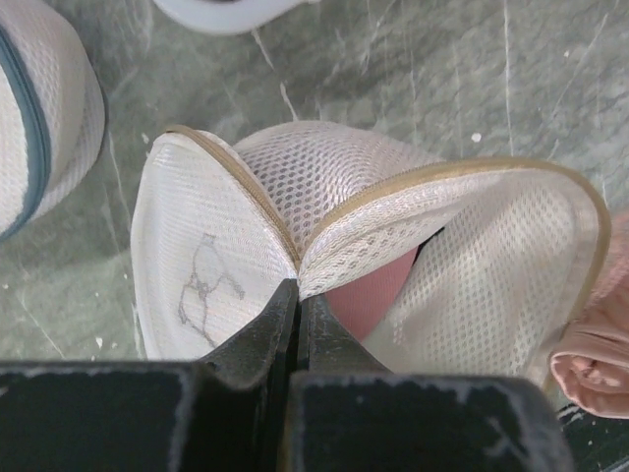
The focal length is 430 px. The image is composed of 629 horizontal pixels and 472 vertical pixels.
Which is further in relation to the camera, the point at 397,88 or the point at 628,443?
the point at 628,443

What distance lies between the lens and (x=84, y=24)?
0.29 metres

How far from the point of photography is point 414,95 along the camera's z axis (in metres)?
0.31

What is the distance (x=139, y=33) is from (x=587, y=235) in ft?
0.98

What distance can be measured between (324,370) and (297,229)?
0.297 feet

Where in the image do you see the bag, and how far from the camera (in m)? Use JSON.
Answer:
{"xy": [201, 265], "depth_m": 0.189}

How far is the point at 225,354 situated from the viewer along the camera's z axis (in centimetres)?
8.3

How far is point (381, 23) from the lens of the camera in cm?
30.6

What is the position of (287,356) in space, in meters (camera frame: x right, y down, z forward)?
(-0.005, 0.024, 0.084)

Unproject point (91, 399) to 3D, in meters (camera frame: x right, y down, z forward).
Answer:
(-0.017, 0.013, 0.032)

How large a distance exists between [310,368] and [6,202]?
196 millimetres

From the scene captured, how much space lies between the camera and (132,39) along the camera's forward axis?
29.0cm

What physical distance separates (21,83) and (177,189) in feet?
0.25

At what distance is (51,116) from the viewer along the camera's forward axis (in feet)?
0.64

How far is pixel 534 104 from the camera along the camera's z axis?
1.045 feet

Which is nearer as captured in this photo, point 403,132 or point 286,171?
point 286,171

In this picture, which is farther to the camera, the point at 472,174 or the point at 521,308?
the point at 521,308

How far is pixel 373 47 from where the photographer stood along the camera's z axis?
1.003ft
